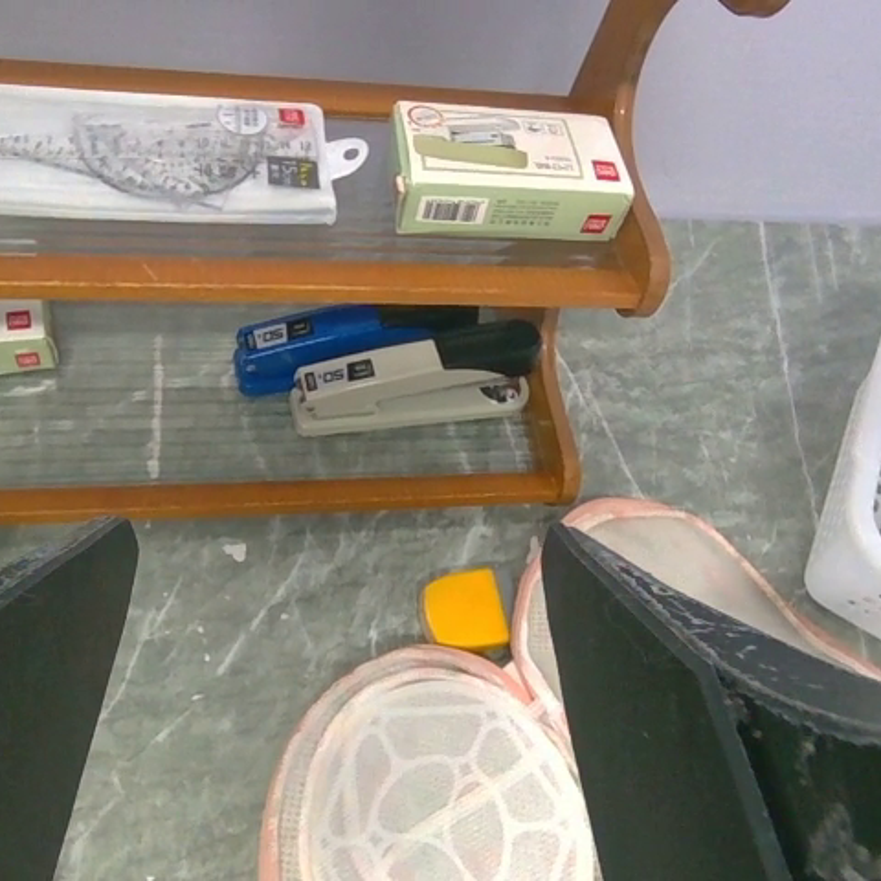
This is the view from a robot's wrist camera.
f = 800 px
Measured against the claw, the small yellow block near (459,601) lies right.
